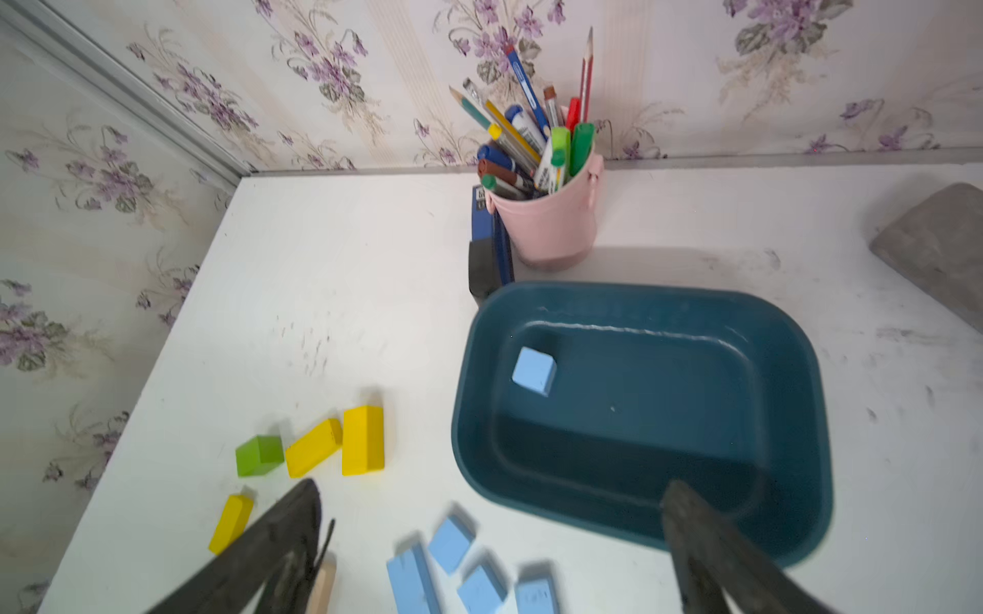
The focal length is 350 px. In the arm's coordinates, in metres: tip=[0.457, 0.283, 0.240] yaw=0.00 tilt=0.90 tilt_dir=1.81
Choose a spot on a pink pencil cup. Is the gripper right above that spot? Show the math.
Pink pencil cup: at (548, 223)
Where the gripper would land: (569, 476)
Error right in the image ≈ 0.003 m
Error up in the image ≈ 0.186 m
Image right, in the arm's axes = (cos(yaw), sin(yaw)) = (cos(0.00), sin(0.00)) = (1.000, 0.000)
Image up, in the arm's axes = (-sin(yaw), cos(yaw)) = (0.000, 1.000)
Move = error right × image right + error up × image up = 0.003 × (1.000, 0.000) + 0.186 × (0.000, 1.000) = (0.003, 0.186) m
New position = tip + move = (0.457, 0.283) + (0.003, 0.186) = (0.460, 0.469) m
Distance to move = √(0.003² + 0.186²) = 0.186 m
Lined up (within 0.02 m)? 0.186 ≥ 0.02, so no
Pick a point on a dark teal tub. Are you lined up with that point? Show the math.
Dark teal tub: at (797, 425)
Where the gripper would land: (569, 476)
Error right in the image ≈ 0.155 m
Error up in the image ≈ 0.033 m
Image right, in the arm's axes = (cos(yaw), sin(yaw)) = (cos(0.00), sin(0.00)) = (1.000, 0.000)
Image up, in the arm's axes = (-sin(yaw), cos(yaw)) = (0.000, 1.000)
Move = error right × image right + error up × image up = 0.155 × (1.000, 0.000) + 0.033 × (0.000, 1.000) = (0.155, 0.033) m
New position = tip + move = (0.457, 0.283) + (0.155, 0.033) = (0.612, 0.316) m
Distance to move = √(0.155² + 0.033²) = 0.158 m
Lined up (within 0.02 m)? 0.158 ≥ 0.02, so no
